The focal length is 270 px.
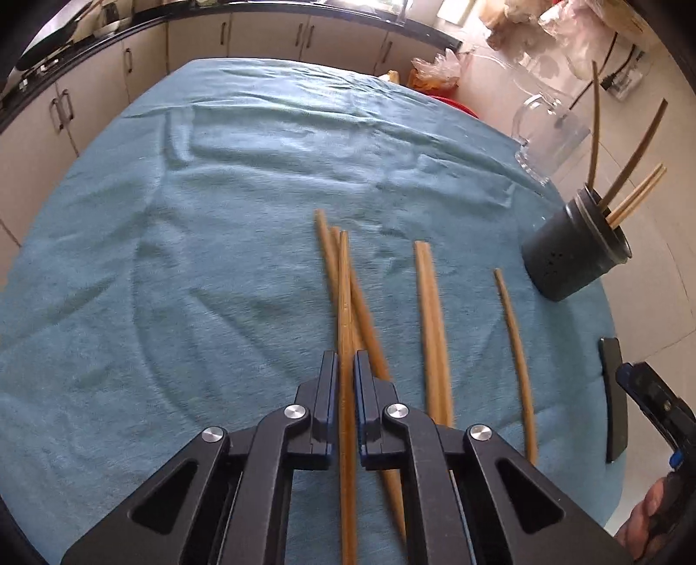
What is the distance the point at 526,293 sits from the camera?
0.203 metres

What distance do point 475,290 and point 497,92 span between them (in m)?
0.924

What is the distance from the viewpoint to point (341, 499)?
9.7 centimetres

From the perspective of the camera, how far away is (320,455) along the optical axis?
6.5cm

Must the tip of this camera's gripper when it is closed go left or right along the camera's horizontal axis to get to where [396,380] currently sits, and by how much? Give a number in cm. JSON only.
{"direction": "right", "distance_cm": 2.8}

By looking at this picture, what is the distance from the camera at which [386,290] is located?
0.529ft

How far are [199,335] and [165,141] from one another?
0.606ft

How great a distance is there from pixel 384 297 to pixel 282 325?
6.2 cm

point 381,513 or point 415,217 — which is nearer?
point 381,513

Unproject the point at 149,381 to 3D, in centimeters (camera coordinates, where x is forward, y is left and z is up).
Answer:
(10.1, 9.8, -4.6)

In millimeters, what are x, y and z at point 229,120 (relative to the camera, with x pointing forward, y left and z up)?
(201, 112, 162)

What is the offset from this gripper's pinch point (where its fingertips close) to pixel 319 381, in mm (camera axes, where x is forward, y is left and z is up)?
(-34, 10, 0)

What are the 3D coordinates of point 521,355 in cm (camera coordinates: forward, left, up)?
(16.6, -13.2, -5.0)

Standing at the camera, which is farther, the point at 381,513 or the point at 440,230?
the point at 440,230

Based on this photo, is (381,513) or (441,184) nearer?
(381,513)

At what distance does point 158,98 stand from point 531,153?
0.565 m

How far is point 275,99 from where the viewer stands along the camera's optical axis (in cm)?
23.7

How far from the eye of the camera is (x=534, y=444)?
0.440 ft

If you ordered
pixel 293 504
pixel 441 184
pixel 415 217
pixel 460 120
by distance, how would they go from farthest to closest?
pixel 460 120, pixel 441 184, pixel 415 217, pixel 293 504

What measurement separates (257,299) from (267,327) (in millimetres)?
16

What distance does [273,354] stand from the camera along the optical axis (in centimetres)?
12.7

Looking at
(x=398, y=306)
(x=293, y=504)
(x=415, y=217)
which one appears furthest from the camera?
(x=415, y=217)

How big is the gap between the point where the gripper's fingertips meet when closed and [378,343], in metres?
0.023

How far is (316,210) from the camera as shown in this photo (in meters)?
0.175

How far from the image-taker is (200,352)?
116mm

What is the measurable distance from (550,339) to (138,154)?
40.3cm

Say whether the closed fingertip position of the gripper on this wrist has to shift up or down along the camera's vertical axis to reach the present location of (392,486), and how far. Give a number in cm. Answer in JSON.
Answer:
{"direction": "down", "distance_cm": 6.5}
